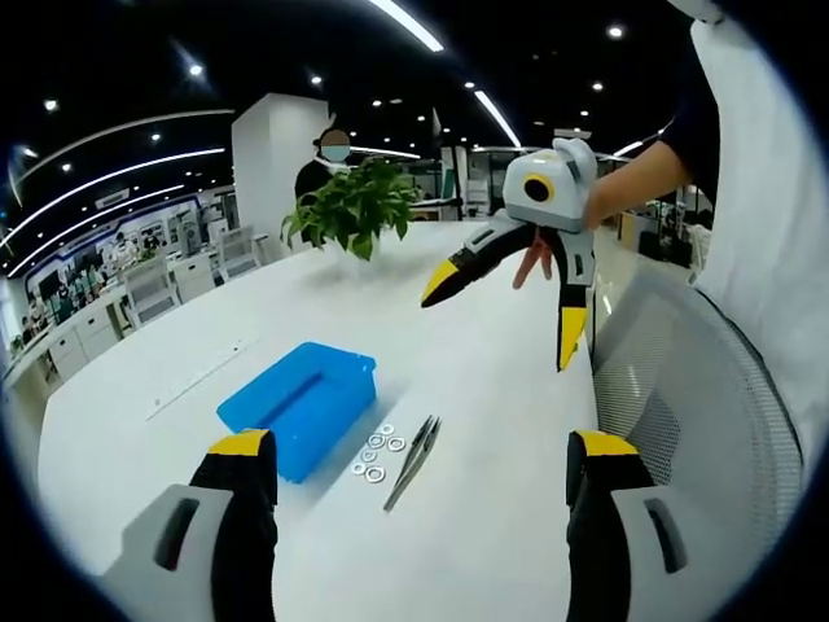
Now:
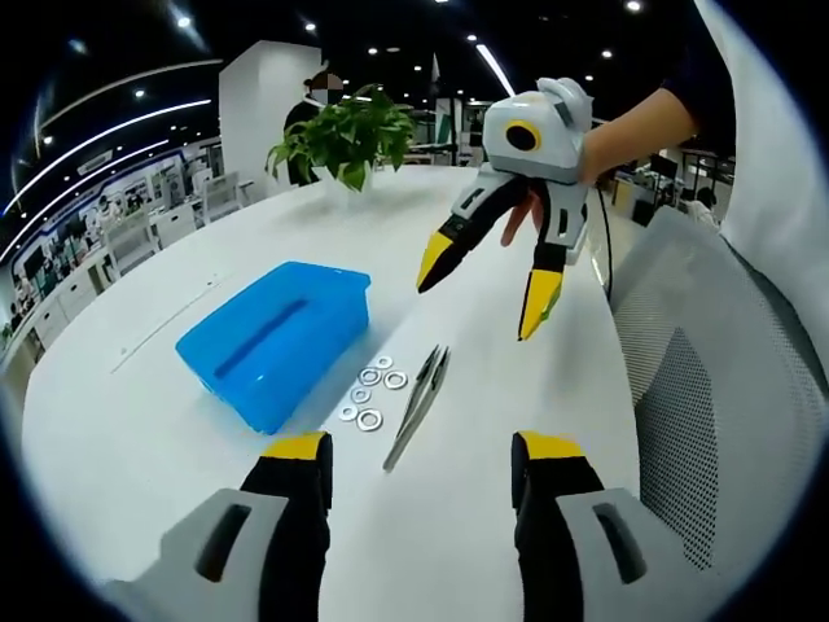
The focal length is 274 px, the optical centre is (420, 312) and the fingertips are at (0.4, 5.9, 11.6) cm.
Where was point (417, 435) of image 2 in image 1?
[412, 485]
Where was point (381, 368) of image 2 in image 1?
[385, 434]
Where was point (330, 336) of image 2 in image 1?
[345, 407]
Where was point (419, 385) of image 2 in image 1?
[413, 448]
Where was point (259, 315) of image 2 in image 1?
[286, 386]
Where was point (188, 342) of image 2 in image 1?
[227, 408]
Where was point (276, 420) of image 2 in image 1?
[302, 472]
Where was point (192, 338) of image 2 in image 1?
[231, 405]
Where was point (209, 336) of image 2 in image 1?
[245, 403]
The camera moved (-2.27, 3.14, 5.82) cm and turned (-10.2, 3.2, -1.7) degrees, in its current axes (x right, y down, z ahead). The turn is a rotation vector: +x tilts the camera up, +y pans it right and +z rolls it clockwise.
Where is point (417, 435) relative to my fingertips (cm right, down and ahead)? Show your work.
Same point in image 1: (412, 485)
Lens distortion: too large to triangulate
Depth ≈ 17.3 cm
Right of the camera ≈ -0.2 cm
Down from the camera ≈ 8.4 cm
Offset = (right, down, depth) - fingertips = (-0.2, 8.4, 17.3) - (0.4, 5.9, 11.6) = (-0.6, 2.5, 5.7) cm
Is that point where the fingertips would close? no
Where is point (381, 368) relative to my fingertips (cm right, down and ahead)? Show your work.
Same point in image 1: (385, 434)
Lens distortion: too large to triangulate
Depth ≈ 22.5 cm
Right of the camera = (x - centre x) · depth / focal length = (381 - 420) · 22.5 / 274 = -3.2 cm
Down from the camera = (y - centre y) · depth / focal length = (368 - 312) · 22.5 / 274 = 4.6 cm
Offset = (right, down, depth) - fingertips = (-3.2, 4.6, 22.5) - (0.4, 5.9, 11.6) = (-3.6, -1.3, 10.9) cm
Is that point where the fingertips would close? no
